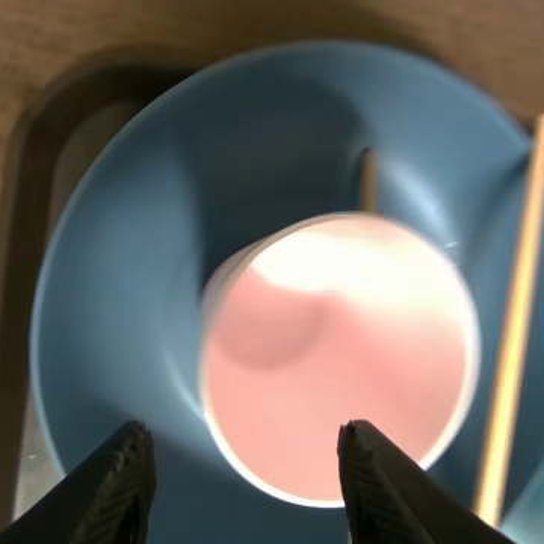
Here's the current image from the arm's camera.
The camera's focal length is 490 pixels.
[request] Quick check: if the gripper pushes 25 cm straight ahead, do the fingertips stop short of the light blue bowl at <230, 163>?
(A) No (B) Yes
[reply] (A) No
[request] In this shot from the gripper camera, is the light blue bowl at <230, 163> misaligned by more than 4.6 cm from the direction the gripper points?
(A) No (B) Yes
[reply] (A) No
